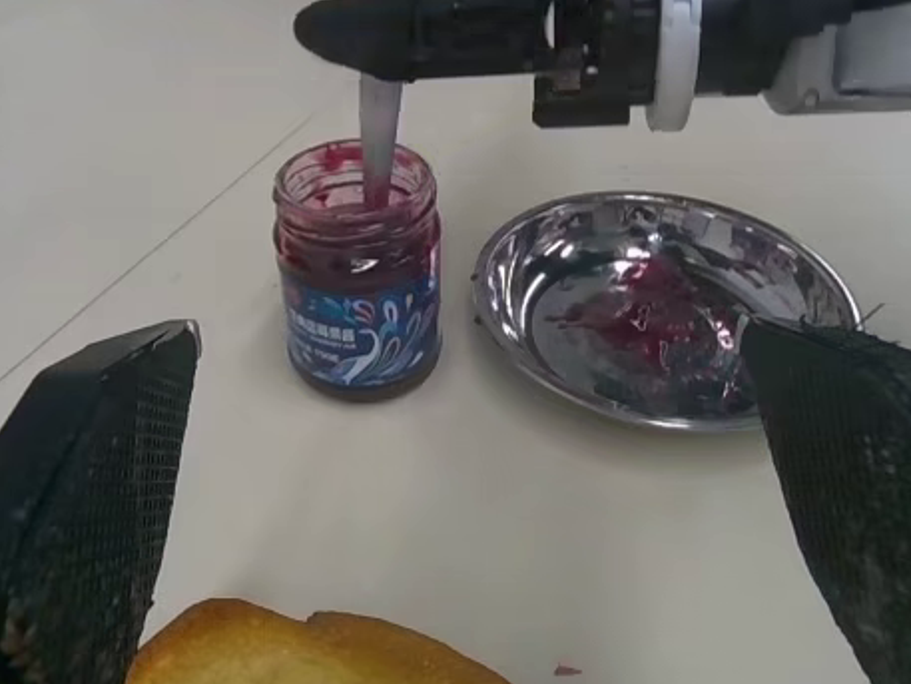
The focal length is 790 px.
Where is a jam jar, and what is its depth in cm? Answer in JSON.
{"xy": [355, 262], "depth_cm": 24.4}
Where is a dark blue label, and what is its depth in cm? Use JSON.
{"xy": [351, 340], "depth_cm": 26.1}
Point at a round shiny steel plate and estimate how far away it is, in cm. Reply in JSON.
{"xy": [616, 296], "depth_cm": 32.4}
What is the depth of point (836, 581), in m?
0.079
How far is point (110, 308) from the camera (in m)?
0.329
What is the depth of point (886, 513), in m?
0.071
